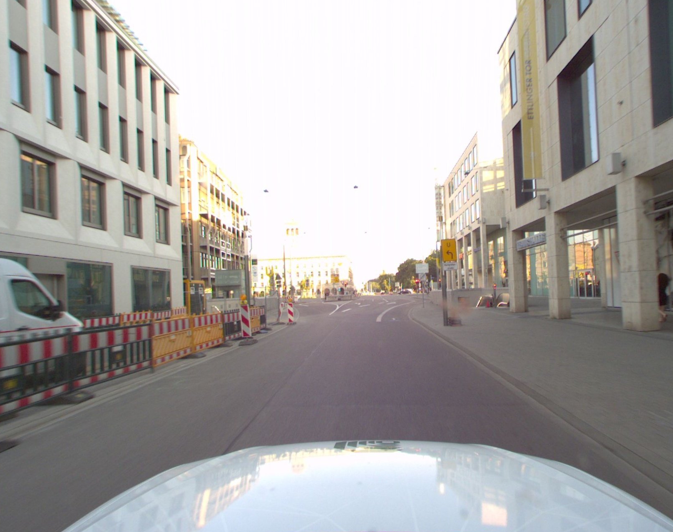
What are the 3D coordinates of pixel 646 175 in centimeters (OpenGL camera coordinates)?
(853, 244, -1069)

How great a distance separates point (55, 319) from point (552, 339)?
11.3m

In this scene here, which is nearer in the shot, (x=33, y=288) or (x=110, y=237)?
(x=33, y=288)

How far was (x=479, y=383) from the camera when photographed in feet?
20.0

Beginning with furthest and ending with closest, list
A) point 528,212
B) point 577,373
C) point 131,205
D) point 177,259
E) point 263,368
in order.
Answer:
point 177,259 > point 131,205 > point 528,212 > point 263,368 > point 577,373

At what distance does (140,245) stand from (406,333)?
12950 millimetres

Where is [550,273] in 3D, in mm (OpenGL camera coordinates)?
(8879, -315, -16115)

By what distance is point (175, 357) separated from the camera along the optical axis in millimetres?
9589

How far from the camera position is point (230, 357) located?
10070mm

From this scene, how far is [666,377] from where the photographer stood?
18.6ft

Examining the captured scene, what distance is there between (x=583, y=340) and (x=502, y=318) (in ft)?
25.3

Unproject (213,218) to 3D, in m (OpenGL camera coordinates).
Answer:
(-16.71, 6.28, -57.02)

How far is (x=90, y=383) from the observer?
680 centimetres

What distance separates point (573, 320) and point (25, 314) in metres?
16.1

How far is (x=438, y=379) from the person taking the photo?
6.54 metres

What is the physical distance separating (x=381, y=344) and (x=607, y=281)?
12862 mm

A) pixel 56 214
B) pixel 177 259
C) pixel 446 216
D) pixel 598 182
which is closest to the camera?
pixel 598 182

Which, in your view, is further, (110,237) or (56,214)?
(110,237)

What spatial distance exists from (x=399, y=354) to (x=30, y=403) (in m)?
6.71

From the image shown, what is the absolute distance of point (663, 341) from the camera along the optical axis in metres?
8.71

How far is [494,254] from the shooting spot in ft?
185

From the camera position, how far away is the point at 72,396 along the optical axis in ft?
20.5
